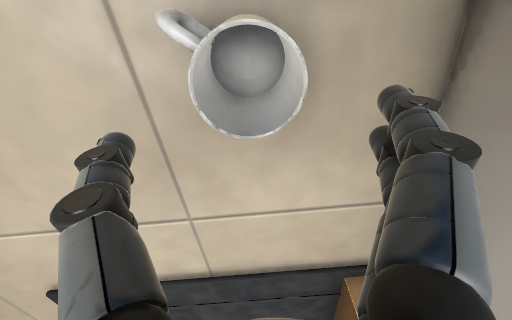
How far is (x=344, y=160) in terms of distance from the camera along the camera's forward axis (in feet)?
1.049

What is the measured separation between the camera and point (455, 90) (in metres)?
0.248

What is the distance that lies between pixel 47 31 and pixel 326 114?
29.9 centimetres

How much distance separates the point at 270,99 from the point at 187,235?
29.2 centimetres

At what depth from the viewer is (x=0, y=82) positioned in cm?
24.4

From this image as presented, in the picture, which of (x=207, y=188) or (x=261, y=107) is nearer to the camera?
(x=261, y=107)

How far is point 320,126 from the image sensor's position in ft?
0.943

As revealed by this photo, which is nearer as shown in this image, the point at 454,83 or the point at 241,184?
the point at 454,83

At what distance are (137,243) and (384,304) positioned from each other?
6.4cm

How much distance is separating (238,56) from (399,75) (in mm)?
179

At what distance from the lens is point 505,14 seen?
18.6cm

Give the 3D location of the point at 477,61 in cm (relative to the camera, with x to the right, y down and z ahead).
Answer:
(21.0, -9.4, 21.7)

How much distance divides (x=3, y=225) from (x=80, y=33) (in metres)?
0.367

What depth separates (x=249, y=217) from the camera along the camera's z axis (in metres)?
0.382

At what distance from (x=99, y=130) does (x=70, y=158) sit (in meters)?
0.067

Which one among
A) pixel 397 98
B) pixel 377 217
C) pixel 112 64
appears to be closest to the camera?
pixel 397 98

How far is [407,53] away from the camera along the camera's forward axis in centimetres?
24.1

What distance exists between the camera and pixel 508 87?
0.637 feet

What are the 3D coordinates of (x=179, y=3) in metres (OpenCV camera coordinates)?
(-0.070, -0.143, 0.209)

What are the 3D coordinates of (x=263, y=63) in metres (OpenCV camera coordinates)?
(0.008, -0.100, 0.236)

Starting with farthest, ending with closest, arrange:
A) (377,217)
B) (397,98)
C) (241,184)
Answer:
(377,217) > (241,184) > (397,98)

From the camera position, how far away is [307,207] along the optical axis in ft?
1.222

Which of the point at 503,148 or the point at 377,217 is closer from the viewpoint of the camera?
the point at 503,148
